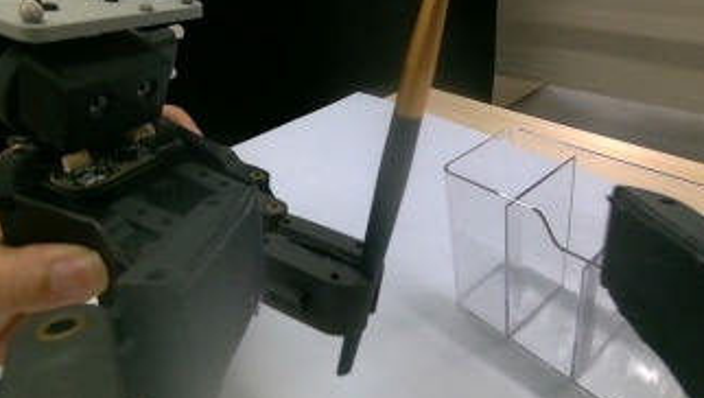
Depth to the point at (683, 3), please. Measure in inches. 45.4 inches.
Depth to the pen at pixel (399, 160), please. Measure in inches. 4.6 inches.
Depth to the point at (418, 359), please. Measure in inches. 10.5 inches.
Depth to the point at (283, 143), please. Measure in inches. 21.2 inches.
